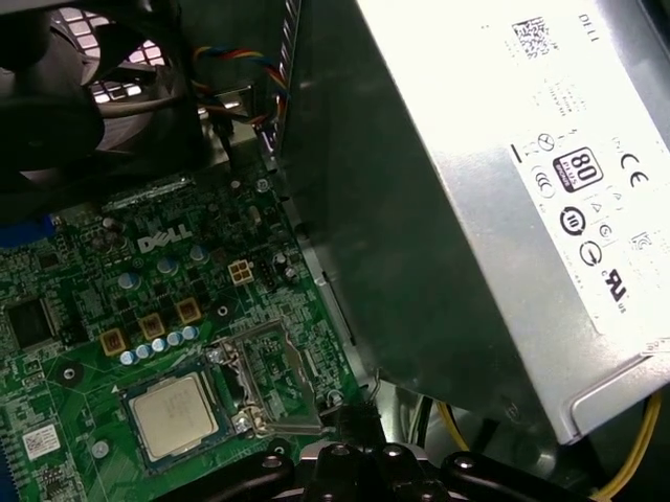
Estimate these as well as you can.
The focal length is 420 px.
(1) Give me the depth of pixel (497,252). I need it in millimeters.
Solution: 88 mm or so.
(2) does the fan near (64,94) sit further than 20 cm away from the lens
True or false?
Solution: False
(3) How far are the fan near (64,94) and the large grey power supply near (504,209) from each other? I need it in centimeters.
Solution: I'd say 11.7 cm.
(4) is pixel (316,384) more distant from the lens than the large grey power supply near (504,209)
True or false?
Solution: True
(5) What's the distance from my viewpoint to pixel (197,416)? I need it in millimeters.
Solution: Pixel (197,416) sits about 195 mm away.
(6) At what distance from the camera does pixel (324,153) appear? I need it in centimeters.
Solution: Around 15.6 cm.
